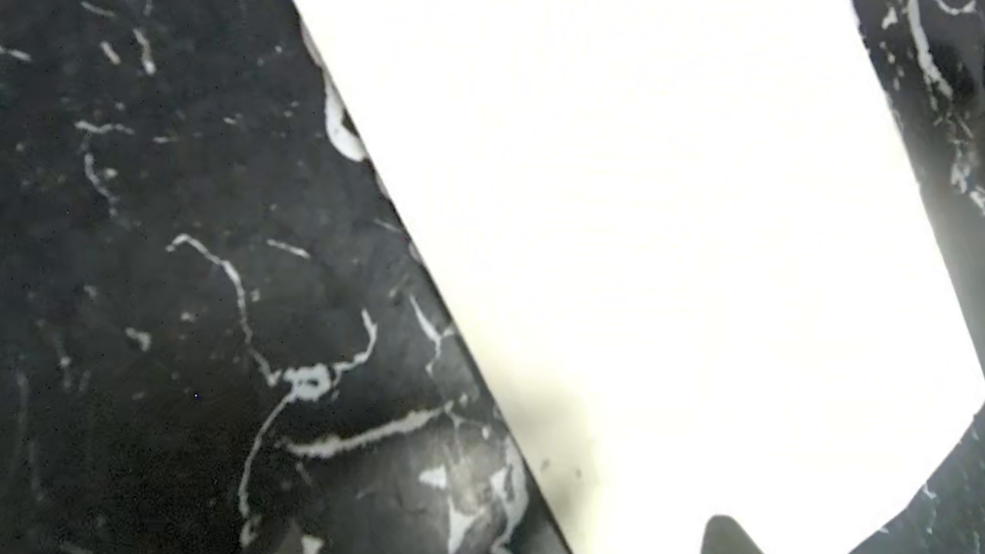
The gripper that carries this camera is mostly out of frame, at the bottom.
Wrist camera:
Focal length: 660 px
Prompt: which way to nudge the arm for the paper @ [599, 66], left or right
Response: right

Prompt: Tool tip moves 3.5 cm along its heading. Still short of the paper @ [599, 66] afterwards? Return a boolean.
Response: true

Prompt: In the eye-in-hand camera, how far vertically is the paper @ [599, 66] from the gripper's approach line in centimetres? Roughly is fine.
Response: up: 5

